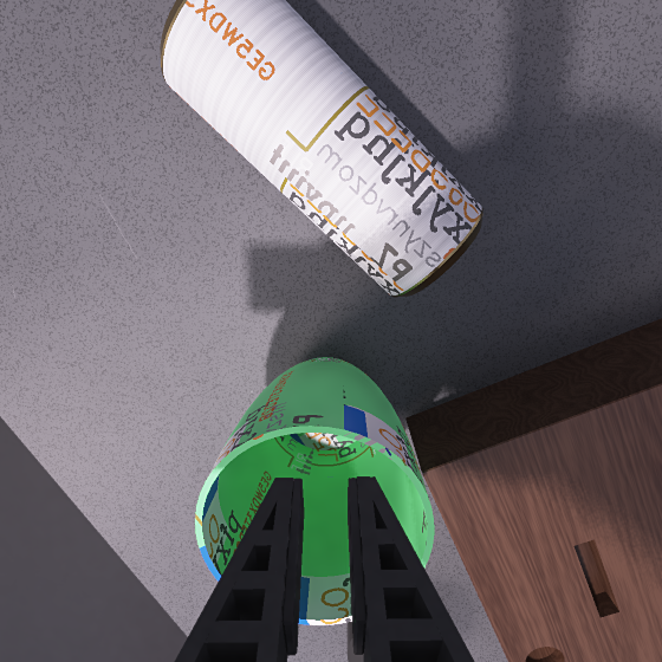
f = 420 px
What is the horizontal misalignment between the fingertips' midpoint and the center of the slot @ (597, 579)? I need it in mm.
160
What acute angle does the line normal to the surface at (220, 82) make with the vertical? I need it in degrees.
26
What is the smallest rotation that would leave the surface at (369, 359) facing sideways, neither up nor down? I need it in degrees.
90
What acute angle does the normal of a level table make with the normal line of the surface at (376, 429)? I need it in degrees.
90
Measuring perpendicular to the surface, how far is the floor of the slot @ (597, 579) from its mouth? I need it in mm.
12
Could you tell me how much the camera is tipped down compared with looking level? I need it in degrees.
74
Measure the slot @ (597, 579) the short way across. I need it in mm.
10
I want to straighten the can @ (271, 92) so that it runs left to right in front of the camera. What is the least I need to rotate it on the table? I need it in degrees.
43
